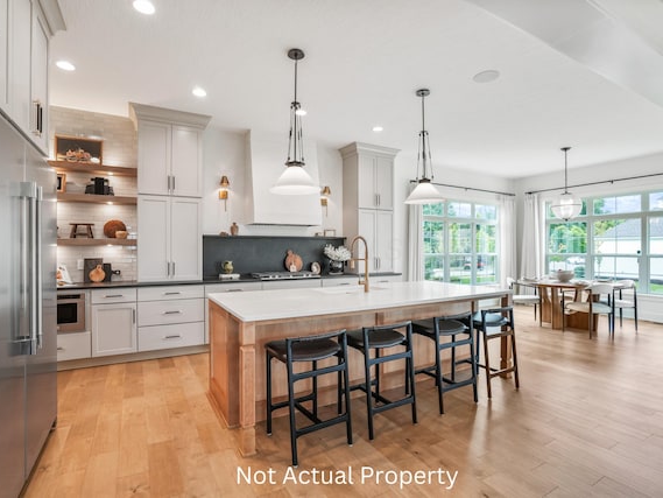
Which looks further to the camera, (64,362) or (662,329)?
(662,329)

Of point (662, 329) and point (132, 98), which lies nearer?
point (132, 98)

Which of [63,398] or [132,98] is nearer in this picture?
[63,398]

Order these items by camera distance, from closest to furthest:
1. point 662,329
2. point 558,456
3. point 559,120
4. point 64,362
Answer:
point 558,456, point 64,362, point 559,120, point 662,329

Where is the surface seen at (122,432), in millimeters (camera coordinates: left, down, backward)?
(1430, 1253, -2470)

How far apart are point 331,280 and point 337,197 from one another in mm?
1482

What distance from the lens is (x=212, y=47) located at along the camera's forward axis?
2872mm

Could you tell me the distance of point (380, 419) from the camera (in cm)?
266

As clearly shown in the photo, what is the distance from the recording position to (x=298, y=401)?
2435mm

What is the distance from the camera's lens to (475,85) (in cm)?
355

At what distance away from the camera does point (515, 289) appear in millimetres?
8056

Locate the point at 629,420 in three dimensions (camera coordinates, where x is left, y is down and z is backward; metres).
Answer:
(-2.15, 1.24, -2.65)

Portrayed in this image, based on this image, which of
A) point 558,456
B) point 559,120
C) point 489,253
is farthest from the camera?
point 489,253

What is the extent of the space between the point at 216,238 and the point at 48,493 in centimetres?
336

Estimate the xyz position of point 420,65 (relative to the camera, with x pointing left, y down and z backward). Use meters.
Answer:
(-0.77, -1.59, -3.16)

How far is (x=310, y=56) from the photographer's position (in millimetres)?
3008

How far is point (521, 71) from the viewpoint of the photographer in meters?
3.27

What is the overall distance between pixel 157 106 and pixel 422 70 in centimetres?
290

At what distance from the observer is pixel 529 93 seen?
375 centimetres

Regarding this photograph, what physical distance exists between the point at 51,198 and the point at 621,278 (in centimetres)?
841

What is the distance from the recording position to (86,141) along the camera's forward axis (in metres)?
4.22

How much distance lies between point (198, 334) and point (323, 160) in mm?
3139

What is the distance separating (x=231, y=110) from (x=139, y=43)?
4.67 feet
